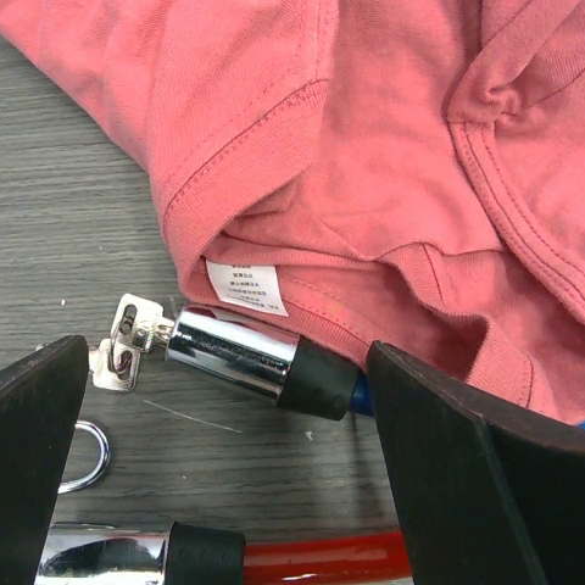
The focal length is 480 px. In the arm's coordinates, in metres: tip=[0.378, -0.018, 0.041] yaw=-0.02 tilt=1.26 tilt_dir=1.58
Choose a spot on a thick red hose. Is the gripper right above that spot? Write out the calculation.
Thick red hose: pixel (363, 560)
Going straight down, the gripper lands at: (226, 349)
Error right in the picture ≈ 0.040 m
Error up in the picture ≈ -0.059 m
Picture right, in the arm's axes = (cos(yaw), sin(yaw)) = (cos(-0.02), sin(-0.02)) = (1.000, -0.020)
Picture up, in the arm's axes = (-sin(yaw), cos(yaw)) = (0.020, 1.000)
Move = error right × picture right + error up × picture up = 0.040 × (1.000, -0.020) + (-0.059) × (0.020, 1.000) = (0.039, -0.060) m
Goal = tip + move = (0.378, -0.018) + (0.039, -0.060) = (0.417, -0.078) m
Length of the move = √(0.039² + (-0.060)²) = 0.072 m
Lined up (within 0.02 m)? 0.072 ≥ 0.02, so no
